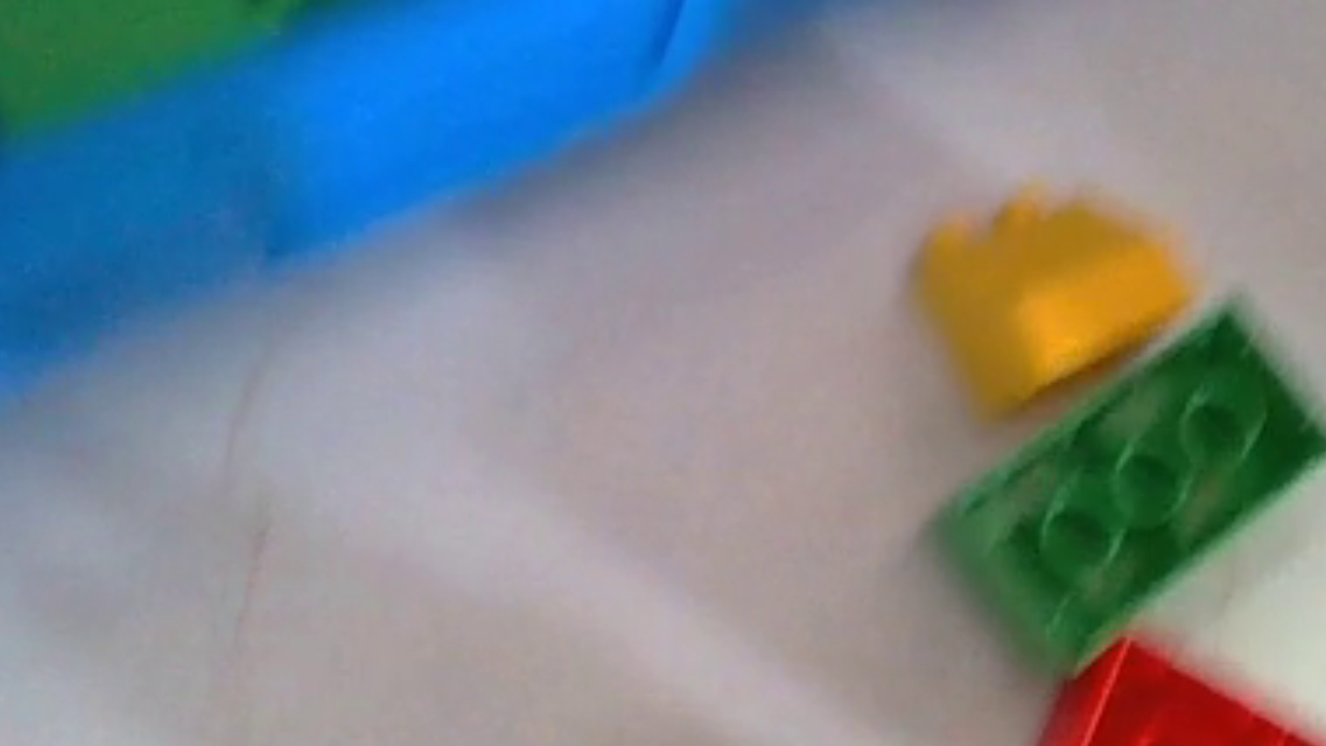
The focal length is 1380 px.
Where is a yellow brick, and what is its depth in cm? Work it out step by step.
Position in the image: (1040, 292)
Edges: (942, 335), (1144, 231)
Apparent size = √((1144 - 942)² + (335 - 231)²) = 227 px
True size ≈ 3.8 cm
Depth = focal length × true size / apparent size = 1380 × 3.8 / 227 = 23.1 cm
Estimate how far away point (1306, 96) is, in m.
0.28
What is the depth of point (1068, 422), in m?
0.22
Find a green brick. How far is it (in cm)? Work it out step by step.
Position in the image: (1131, 485)
Edges: (1078, 410), (1196, 562)
Apparent size = √((1196 - 1078)² + (562 - 410)²) = 192 px
True size ≈ 3.1 cm
Depth = focal length × true size / apparent size = 1380 × 3.1 / 192 = 22.3 cm
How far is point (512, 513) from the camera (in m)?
0.22
